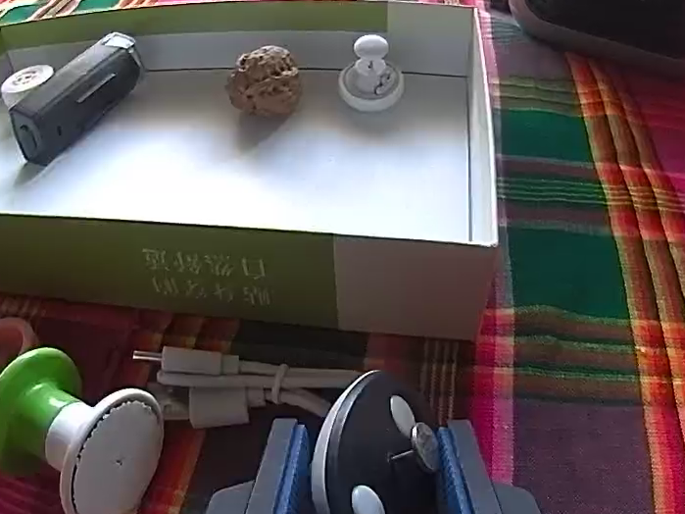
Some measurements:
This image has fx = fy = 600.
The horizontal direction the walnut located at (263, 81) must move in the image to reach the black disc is right.
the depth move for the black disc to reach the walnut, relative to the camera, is farther
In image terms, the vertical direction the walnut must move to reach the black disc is down.
